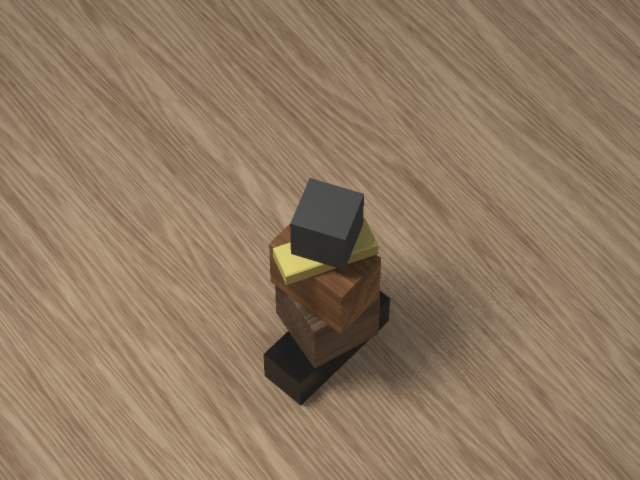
From where the picture was taken, the block at 327,223 is about one hundred thirty-one centimetres away.
The block at 327,223 lies at a distance from the spot at 365,255 of about five centimetres.
Seen from the camera, the spot at 352,129 lies at a depth of one hundred fifty-seven centimetres.
The spot at 340,89 and the spot at 41,70 are twenty-three centimetres apart.
